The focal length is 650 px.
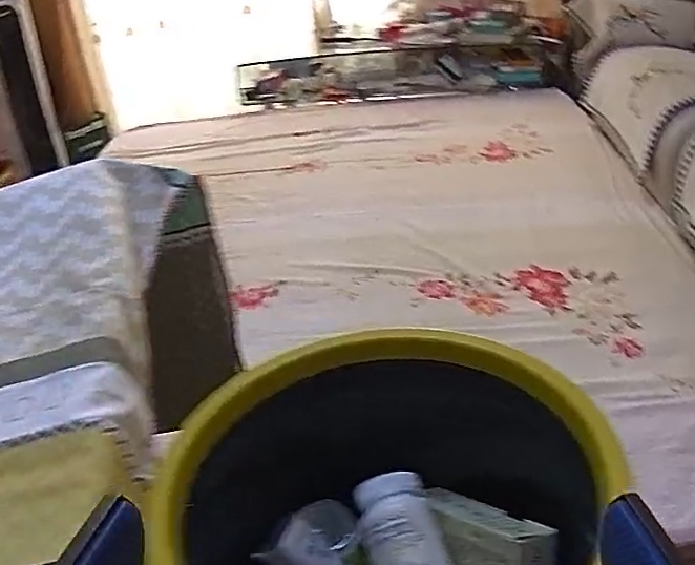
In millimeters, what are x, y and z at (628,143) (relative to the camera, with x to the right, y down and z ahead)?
(742, -382, 1582)

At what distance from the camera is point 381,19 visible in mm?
2646

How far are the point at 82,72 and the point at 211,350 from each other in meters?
2.477

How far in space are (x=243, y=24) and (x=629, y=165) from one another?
179.5 cm

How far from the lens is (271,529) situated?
38.4cm

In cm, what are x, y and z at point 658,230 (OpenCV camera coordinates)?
(72.2, -13.1, 138.0)

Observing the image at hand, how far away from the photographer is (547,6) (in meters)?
2.501

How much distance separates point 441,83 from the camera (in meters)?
2.404

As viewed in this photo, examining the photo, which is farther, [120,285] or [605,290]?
[605,290]

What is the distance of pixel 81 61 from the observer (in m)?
2.628

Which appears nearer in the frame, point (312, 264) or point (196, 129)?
point (312, 264)

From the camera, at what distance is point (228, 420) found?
1.148 ft

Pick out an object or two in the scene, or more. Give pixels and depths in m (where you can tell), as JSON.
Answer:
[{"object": "flowered mattress", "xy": [461, 233], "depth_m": 1.458}, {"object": "crumpled clear wrapper", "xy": [308, 540]}, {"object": "trash bin", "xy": [208, 423], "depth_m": 0.340}, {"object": "white pill bottle", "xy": [401, 540], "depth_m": 0.353}]

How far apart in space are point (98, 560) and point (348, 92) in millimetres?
2531

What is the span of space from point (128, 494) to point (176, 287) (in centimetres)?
35.6

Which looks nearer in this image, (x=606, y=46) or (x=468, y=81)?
(x=606, y=46)

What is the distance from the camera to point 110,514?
0.339 ft

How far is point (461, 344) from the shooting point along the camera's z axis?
1.206ft
